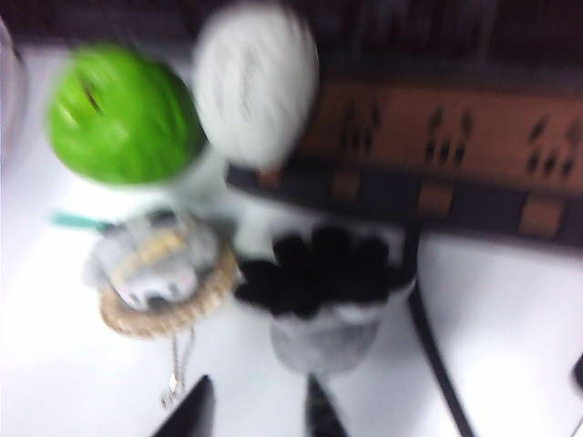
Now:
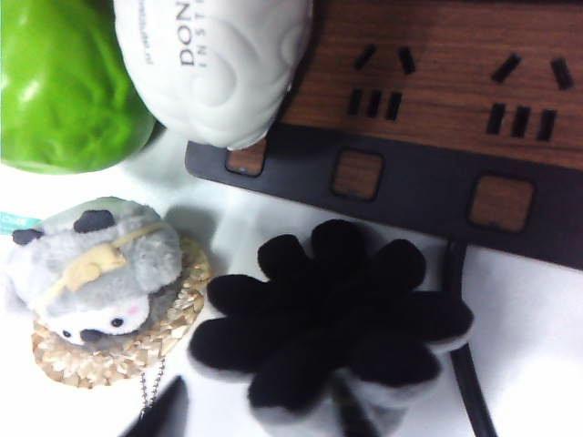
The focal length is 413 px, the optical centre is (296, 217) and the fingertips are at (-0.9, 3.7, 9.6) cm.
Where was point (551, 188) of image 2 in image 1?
[464, 191]
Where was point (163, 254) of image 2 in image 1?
[209, 241]
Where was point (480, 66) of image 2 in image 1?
[420, 120]
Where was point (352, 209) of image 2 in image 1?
[342, 208]
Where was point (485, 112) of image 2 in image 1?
[424, 148]
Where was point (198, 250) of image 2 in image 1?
[225, 247]
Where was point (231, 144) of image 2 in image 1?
[265, 164]
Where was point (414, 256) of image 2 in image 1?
[381, 248]
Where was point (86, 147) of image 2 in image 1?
[151, 166]
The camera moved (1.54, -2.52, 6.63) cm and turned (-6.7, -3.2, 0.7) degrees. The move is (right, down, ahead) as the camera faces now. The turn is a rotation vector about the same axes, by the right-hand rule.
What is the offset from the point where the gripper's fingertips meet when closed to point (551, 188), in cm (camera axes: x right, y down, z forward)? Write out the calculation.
Match in image 1: (464, 191)
Lens distortion: small
Corrected for the turn = (464, 191) rotated by (6.7, 3.2, -0.7) degrees = (494, 138)
Disparity in x = 494 − 551 = -57 px
Pixels from centre = 494 − 296 = 198 px
Depth = (focal length × move right − pixels from centre × move ahead) / disparity = (413 × 1.54 − 198 × 6.63) / (-57) = (636.02 − 1312.74) / (-57) = -676.72 / (-57) = 11.9 cm
Right of the camera = (x − centre x) × depth / focal length = (551 − 296) × 11.9 / 413 = 7.3 cm
Down from the camera = (y − centre y) × depth / focal length = (188 − 217) × 11.9 / 413 = -0.8 cm
Offset = (right, down, depth) − fingertips = (7.3, -0.8, 11.9) − (-0.9, 3.7, 9.6) = (8.2, -4.5, 2.3) cm
Between the fingers? no
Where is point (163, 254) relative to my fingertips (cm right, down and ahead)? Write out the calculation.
Match in image 1: (209, 241)
Lens distortion: small
Corrected for the turn = (209, 241) rotated by (6.7, 3.2, -0.7) degrees = (233, 194)
Disparity in x = 233 − 163 = 70 px
Pixels from centre = 233 − 296 = -63 px
Depth = (focal length × move right − pixels from centre × move ahead) / disparity = (413 × 1.54 − (-63) × 6.63) / 70 = (636.02 − (-417.69)) / 70 = 1053.71 / 70 = 15.1 cm
Right of the camera = (x − centre x) × depth / focal length = (163 − 296) × 15.1 / 413 = -4.9 cm
Down from the camera = (y − centre y) × depth / focal length = (254 − 217) × 15.1 / 413 = 1.4 cm
Offset = (right, down, depth) − fingertips = (-4.9, 1.4, 15.1) − (-0.9, 3.7, 9.6) = (-4.0, -2.3, 5.5) cm
Between the fingers? no
